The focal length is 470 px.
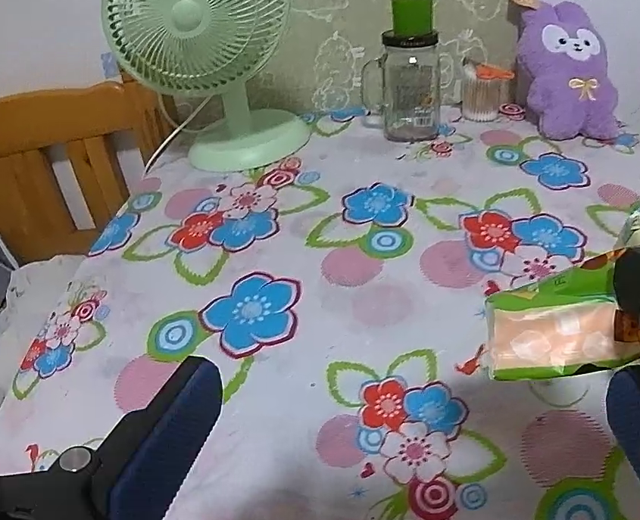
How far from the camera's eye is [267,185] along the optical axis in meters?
0.549

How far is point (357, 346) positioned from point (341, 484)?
0.110m

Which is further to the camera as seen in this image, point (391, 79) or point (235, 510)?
point (391, 79)

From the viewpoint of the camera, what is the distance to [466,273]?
38.1 centimetres

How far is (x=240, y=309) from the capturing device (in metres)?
0.386

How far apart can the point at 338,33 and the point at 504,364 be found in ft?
2.114

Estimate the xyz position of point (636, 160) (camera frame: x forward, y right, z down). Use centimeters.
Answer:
(49.4, 40.7, -12.7)

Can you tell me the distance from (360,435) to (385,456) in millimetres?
22

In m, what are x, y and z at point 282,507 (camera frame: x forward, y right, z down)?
(0.247, -0.028, 0.144)

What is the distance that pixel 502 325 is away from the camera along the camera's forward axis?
130 mm

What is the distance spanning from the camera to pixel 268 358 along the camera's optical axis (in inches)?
13.41

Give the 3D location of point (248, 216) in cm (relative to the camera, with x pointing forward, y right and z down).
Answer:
(50.0, -7.8, -4.6)

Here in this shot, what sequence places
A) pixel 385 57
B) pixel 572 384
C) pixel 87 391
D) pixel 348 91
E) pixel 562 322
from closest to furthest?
1. pixel 562 322
2. pixel 572 384
3. pixel 87 391
4. pixel 385 57
5. pixel 348 91

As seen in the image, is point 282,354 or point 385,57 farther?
point 385,57

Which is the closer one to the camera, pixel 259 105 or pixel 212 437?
pixel 212 437

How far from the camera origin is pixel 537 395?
27.6cm

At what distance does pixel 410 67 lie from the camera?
1.764 ft

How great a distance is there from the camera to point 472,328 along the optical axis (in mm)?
332

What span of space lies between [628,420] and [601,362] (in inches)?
1.50

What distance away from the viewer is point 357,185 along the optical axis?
522 millimetres

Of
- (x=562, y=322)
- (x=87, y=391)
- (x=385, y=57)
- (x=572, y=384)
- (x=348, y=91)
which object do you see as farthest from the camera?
(x=348, y=91)

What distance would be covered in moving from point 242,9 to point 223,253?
25.4cm

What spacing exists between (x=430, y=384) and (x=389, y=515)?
0.321 feet
